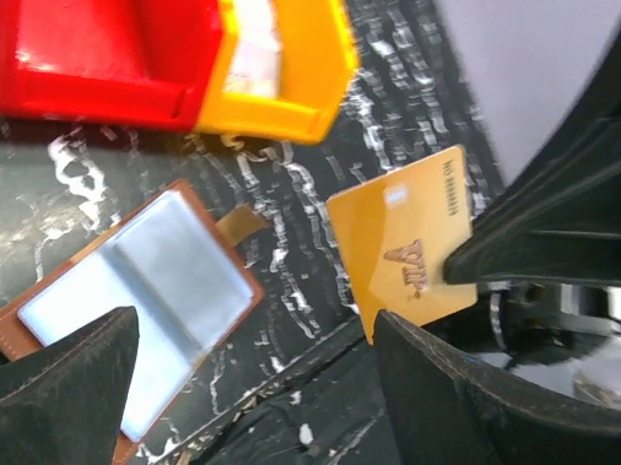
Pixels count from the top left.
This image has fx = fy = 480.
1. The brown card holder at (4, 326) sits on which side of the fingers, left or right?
Left.
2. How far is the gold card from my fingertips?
~7.5 centimeters.
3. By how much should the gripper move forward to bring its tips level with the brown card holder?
~4.2 centimeters.
